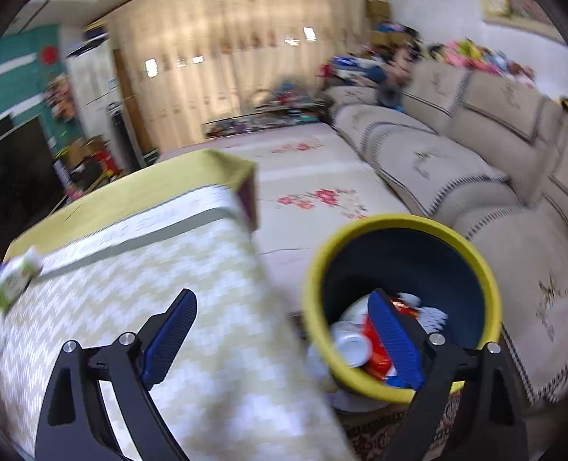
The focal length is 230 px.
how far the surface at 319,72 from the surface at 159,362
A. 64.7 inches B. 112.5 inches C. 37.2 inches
B. 112.5 inches

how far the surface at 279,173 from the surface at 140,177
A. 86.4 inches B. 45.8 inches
B. 45.8 inches

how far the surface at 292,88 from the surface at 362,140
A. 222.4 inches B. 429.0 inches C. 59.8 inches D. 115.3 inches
C. 59.8 inches

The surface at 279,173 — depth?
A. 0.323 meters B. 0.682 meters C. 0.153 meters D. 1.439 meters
D. 1.439 meters

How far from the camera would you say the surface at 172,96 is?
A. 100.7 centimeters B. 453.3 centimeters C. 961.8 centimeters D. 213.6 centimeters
D. 213.6 centimeters

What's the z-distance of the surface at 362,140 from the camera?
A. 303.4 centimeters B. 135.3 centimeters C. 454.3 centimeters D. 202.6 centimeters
B. 135.3 centimeters

